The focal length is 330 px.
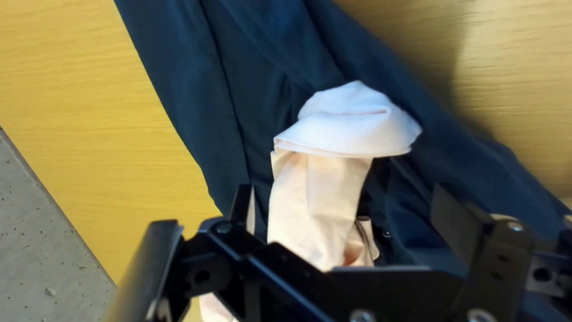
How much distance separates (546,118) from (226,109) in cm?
22.1

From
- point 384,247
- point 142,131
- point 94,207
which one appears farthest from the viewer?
point 94,207

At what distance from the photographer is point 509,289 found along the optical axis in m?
0.077

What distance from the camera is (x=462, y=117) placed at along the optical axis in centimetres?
22.6

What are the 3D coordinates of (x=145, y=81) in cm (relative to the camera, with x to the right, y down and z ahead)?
(-12.0, -6.9, 28.1)

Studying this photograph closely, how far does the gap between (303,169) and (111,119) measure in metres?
0.205

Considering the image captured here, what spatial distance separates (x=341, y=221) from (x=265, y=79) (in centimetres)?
11.6

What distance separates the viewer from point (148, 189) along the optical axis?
0.366 m

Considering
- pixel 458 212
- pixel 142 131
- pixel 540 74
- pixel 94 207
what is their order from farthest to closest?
pixel 94 207 → pixel 142 131 → pixel 540 74 → pixel 458 212

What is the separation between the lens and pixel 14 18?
0.279 meters

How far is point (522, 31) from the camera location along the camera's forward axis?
0.619ft

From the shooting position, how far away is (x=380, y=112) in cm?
17.3

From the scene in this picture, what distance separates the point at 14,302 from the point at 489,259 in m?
0.512

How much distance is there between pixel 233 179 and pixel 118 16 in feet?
0.517

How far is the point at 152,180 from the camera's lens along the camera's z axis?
0.355 m

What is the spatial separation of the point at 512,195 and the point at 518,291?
146 millimetres

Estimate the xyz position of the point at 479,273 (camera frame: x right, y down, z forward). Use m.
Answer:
(0.049, 0.028, 0.082)

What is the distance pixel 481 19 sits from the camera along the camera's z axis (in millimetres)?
191

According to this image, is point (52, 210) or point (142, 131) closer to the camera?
point (142, 131)

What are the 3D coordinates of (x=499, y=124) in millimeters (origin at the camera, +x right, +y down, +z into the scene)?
(144, -25, 222)

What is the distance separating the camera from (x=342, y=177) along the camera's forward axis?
209 millimetres

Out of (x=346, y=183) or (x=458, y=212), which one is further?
(x=346, y=183)

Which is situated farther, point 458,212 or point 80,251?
point 80,251
